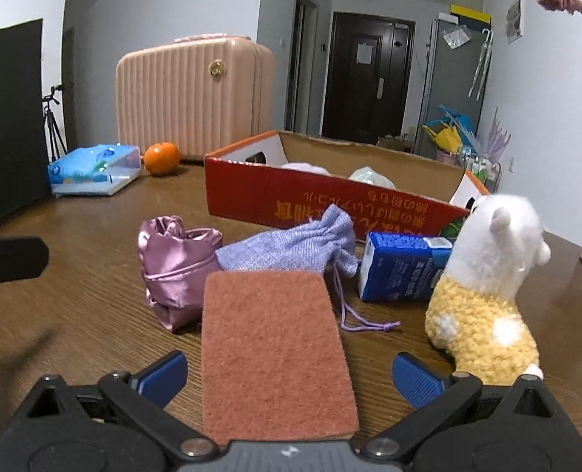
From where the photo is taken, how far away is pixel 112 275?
25.0 centimetres

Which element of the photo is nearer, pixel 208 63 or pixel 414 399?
pixel 414 399

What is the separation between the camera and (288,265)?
0.693 ft

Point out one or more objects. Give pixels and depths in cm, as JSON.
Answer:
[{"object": "blue carton", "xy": [401, 267], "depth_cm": 22.6}, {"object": "pink satin pouch", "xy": [176, 267], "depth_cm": 19.2}, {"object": "lilac drawstring bag", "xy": [295, 245], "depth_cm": 23.4}, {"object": "red cardboard box", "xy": [316, 195], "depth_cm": 31.1}, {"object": "worktop", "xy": [78, 305], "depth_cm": 21.2}, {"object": "alpaca plush", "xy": [486, 288], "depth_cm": 16.3}]

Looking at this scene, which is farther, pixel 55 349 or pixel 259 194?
pixel 259 194

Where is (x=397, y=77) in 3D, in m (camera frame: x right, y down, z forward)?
(1.509, -2.343, 3.987)

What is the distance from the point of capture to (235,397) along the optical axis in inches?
4.29

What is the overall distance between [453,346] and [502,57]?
102.95 inches

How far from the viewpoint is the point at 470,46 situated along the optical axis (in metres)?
2.104

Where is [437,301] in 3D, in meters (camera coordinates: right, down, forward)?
(0.099, 0.042, 0.194)

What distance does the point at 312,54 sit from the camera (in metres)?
3.585

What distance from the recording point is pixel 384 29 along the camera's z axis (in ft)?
12.197

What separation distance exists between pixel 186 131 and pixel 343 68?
4.466m

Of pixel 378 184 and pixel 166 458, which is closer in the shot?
pixel 166 458

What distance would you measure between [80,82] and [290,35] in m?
2.745

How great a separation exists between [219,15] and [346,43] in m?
2.383

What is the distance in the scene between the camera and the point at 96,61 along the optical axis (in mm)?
2926

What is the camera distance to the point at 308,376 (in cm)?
12.0
